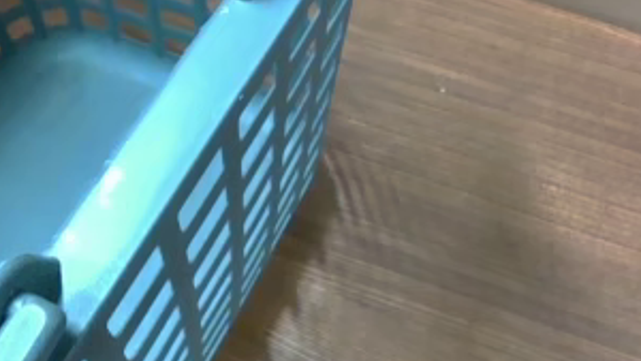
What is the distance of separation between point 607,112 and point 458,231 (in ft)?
0.467

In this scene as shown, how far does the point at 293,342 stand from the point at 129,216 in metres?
0.286

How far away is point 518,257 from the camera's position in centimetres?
42.9

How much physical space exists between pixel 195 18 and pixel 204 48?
291 millimetres

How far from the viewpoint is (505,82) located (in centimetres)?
50.2

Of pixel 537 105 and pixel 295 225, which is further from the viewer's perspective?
pixel 537 105

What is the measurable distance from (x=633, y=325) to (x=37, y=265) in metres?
0.377

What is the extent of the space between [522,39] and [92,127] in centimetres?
31.1

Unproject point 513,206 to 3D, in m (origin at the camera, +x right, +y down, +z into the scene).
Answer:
(0.121, 0.017, 0.448)

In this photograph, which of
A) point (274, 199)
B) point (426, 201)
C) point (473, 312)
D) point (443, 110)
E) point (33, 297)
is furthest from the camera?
point (443, 110)

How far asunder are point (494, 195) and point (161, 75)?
0.232 meters

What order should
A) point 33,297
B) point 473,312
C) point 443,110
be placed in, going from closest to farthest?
point 33,297 → point 473,312 → point 443,110

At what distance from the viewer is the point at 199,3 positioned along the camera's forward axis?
410 millimetres

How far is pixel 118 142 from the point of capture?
1.443ft

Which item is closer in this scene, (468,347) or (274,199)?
(274,199)

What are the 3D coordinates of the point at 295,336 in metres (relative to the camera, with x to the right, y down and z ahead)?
(-0.015, 0.091, 0.399)

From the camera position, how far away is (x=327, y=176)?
45.8 centimetres

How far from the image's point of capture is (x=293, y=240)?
1.418ft

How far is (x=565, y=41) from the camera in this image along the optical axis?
0.522 meters

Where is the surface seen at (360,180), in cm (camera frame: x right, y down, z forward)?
(2.5, 0.0, 45.7)

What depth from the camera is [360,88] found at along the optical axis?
49.8 centimetres

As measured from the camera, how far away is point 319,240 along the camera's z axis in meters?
0.433

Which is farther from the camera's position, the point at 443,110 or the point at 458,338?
the point at 443,110
